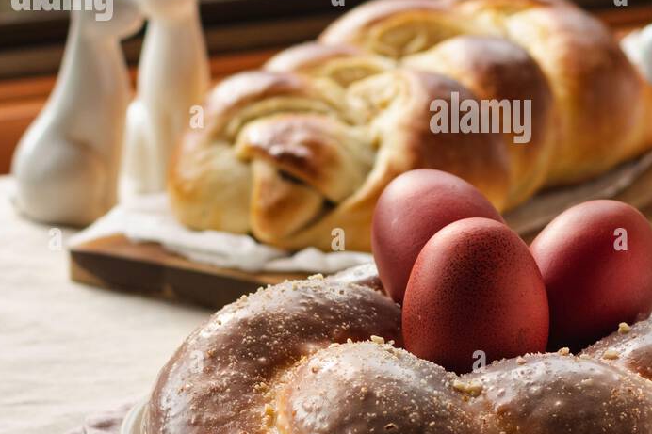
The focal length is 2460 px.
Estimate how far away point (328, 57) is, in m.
1.133
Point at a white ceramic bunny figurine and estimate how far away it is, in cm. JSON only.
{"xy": [83, 81], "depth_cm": 116.1}
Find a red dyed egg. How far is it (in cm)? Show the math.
Position in the image: (597, 269)
Opposite edges: (574, 346), (618, 202)
Apparent span = sqrt((618 - 574)^2 + (346 - 202)^2) = 151 px
True span: about 4.8 cm
Depth = focal length * true span / apparent span = 2460 * 4.8 / 151 = 78.2 cm
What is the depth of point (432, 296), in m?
0.757
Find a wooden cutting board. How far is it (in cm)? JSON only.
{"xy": [226, 285], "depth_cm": 103.4}
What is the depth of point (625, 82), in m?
1.203
